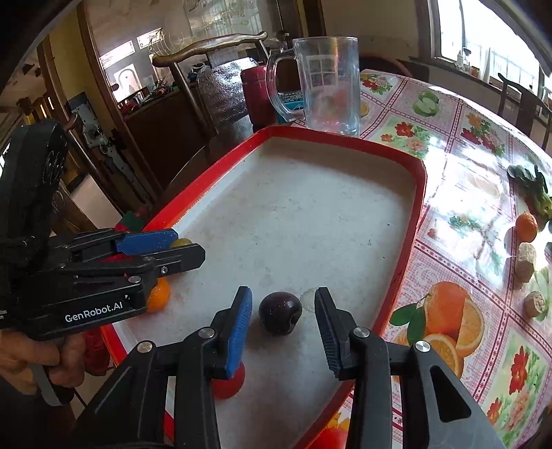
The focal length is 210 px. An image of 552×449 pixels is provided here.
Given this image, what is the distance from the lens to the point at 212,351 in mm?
70

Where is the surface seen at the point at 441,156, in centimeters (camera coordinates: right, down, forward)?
(22.1, -11.1, 21.6)

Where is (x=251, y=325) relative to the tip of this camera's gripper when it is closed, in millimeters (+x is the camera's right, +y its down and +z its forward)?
(-22, 23, 7)

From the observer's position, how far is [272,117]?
39.3 cm

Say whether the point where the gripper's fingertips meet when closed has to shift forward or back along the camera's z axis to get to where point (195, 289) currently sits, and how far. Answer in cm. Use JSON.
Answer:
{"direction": "forward", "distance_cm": 3.0}

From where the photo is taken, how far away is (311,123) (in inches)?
9.96

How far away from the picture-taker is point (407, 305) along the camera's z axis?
0.125 meters

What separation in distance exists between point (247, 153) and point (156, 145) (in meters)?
0.955

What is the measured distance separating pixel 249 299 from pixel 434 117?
39.3 centimetres

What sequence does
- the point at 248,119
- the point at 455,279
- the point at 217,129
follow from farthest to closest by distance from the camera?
the point at 217,129 > the point at 248,119 > the point at 455,279

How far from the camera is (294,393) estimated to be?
10.4cm

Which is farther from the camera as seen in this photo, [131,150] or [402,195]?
[131,150]

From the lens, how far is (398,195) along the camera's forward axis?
0.183m

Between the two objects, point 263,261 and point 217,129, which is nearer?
point 263,261

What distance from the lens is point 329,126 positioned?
0.807 feet

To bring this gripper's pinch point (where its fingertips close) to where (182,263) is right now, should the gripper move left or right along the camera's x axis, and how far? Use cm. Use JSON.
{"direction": "left", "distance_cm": 7.0}

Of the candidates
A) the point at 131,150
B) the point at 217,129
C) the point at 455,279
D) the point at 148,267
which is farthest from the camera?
the point at 131,150

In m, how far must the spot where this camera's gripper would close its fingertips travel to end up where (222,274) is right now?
0.060

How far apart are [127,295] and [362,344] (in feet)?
0.349

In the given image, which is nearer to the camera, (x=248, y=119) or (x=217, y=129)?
(x=248, y=119)

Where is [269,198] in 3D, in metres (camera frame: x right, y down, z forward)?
(-0.011, -0.039, 0.209)

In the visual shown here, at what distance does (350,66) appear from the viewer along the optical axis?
0.177m

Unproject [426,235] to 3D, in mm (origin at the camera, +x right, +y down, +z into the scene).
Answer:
(128, -2, 156)

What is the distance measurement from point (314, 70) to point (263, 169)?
0.139m

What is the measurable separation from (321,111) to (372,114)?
0.124 meters

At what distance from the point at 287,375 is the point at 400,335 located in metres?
0.078

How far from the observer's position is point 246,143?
24.4cm
